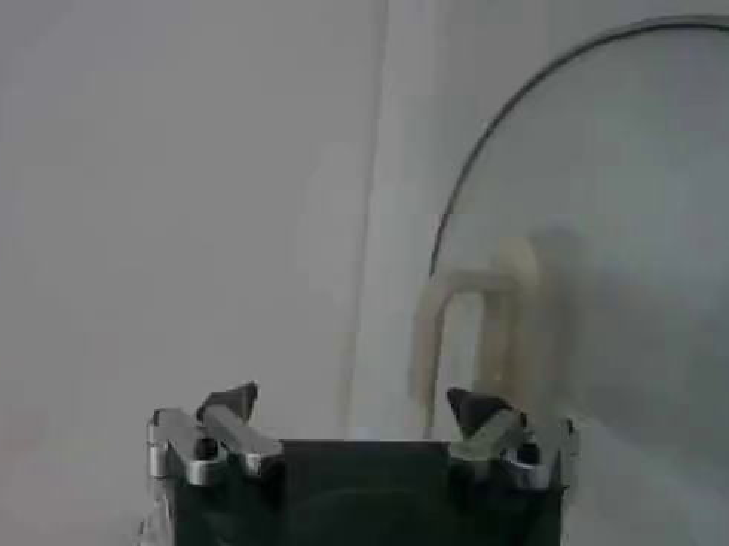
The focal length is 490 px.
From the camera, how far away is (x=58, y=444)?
0.512 metres

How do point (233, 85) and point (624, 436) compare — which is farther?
point (233, 85)

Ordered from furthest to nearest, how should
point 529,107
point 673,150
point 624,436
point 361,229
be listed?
point 361,229 > point 529,107 > point 624,436 > point 673,150

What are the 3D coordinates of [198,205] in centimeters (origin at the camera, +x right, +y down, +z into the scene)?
(-17.3, -7.0, 49.7)

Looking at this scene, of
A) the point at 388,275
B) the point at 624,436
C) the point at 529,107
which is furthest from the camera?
the point at 388,275

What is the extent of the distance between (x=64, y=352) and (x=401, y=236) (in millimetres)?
373

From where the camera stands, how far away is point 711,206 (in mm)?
171

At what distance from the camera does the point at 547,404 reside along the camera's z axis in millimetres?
242

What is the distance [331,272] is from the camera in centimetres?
54.5

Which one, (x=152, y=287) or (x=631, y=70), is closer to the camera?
(x=631, y=70)

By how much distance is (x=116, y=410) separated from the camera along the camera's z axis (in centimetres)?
52.0

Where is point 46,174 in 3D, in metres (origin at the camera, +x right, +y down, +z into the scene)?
(-0.312, -0.097, 0.456)

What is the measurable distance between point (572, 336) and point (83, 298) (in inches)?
18.28

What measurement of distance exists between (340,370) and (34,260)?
1.134ft

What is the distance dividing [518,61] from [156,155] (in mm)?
356

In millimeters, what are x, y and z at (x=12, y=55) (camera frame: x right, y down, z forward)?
(-327, -202, 429)

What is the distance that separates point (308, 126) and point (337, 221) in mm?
104

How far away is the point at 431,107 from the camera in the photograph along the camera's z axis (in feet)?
1.280

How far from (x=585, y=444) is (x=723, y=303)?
9.0cm

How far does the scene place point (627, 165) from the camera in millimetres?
204

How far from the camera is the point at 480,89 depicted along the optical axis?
1.043 ft

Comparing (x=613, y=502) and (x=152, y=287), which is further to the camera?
(x=152, y=287)

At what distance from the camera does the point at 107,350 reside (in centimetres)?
50.5
